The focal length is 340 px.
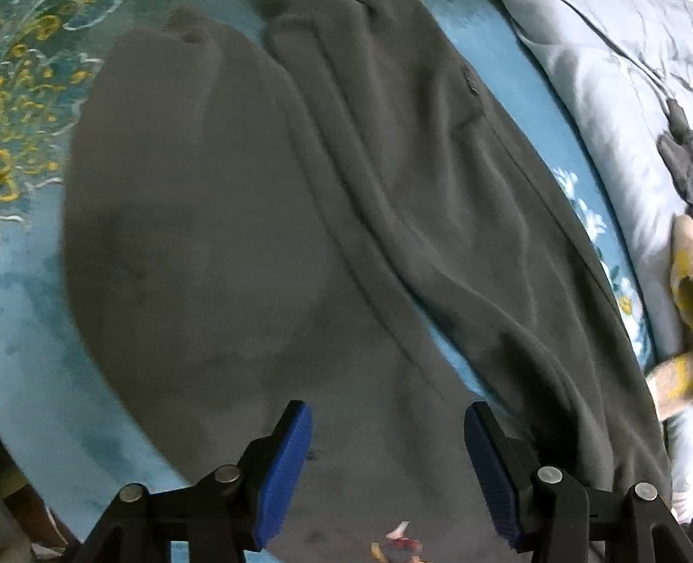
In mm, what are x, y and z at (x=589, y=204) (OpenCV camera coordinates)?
(242, -85, 278)

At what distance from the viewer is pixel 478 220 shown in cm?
23.5

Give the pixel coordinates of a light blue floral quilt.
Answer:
[630, 52]

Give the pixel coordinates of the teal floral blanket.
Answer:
[15, 108]

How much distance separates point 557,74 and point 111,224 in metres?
0.391

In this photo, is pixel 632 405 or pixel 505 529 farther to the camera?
pixel 632 405

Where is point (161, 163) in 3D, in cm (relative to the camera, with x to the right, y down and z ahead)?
(-11.1, -7.1, 17.5)

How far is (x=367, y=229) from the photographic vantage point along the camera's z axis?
8.29 inches

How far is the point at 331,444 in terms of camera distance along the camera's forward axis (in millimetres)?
196

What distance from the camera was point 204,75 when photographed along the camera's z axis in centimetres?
18.3

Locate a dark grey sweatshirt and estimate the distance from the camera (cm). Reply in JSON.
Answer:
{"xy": [244, 237], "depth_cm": 18.9}

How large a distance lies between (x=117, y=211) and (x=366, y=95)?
17.5cm

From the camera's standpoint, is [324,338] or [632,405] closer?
[324,338]

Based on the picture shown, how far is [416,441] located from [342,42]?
289 mm

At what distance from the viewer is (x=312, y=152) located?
203 millimetres

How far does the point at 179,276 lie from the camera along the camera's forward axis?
0.177 m

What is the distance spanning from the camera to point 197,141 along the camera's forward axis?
0.596ft

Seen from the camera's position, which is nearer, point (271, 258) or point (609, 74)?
point (271, 258)

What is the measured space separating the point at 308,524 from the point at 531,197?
30.1 centimetres

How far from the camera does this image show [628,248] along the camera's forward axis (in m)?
0.287
